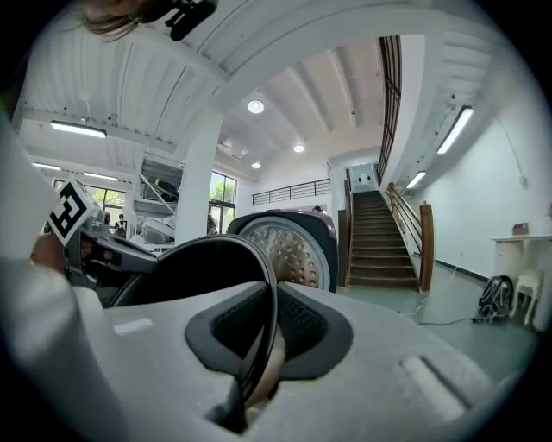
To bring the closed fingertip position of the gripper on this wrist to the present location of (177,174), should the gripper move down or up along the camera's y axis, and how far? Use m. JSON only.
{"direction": "up", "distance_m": 0.559}

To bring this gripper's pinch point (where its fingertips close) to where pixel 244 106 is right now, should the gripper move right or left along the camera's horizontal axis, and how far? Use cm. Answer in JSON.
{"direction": "left", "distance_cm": 108.6}

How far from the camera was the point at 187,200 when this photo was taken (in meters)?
1.065

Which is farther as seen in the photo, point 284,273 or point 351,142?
point 351,142

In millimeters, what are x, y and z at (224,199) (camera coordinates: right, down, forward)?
(-2818, -993, 7207)

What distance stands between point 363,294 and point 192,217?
2373mm

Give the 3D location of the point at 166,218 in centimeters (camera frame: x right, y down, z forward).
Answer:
(-179.5, 3.0, 181.5)

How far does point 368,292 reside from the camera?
1541 millimetres

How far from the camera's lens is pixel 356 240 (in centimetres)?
273.1

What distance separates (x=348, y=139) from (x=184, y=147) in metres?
6.497

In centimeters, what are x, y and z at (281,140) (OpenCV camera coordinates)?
(40.4, -391.4, 607.9)

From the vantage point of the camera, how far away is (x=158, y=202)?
40.70 inches

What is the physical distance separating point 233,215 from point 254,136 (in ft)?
14.411

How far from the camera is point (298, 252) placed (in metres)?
0.232

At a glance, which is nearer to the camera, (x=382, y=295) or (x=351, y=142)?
(x=382, y=295)

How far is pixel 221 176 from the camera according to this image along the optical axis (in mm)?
7082

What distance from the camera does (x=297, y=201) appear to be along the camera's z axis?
21.077ft

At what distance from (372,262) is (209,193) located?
2851 millimetres

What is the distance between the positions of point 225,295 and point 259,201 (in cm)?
770.6

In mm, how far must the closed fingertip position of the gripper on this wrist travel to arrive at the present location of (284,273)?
159

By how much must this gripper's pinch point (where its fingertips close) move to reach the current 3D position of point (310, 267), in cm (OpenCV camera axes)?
(7.2, 3.7, 11.5)

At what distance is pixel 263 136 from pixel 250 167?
2205 mm

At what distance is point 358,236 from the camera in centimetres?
280.8

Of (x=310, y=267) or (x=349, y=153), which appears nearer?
(x=310, y=267)

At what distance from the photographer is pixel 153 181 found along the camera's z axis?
3.254 ft

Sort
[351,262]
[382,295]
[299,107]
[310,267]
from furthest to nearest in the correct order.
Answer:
1. [299,107]
2. [351,262]
3. [382,295]
4. [310,267]

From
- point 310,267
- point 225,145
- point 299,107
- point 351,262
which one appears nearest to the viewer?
point 310,267
